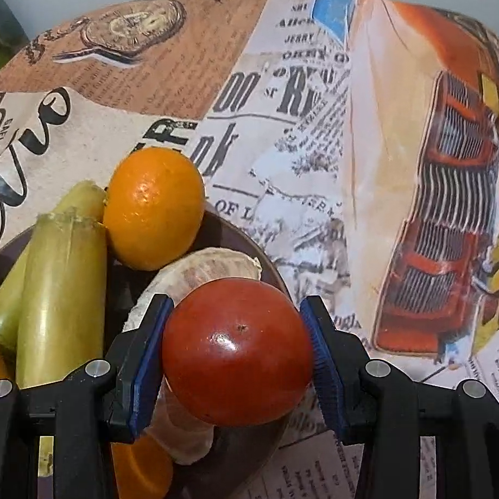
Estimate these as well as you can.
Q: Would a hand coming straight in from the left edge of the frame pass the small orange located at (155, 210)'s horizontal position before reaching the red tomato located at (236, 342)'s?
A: Yes.
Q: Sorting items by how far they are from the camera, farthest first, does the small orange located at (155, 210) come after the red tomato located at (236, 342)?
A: No.
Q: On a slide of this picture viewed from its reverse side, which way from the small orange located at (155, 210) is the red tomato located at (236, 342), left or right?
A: Left.
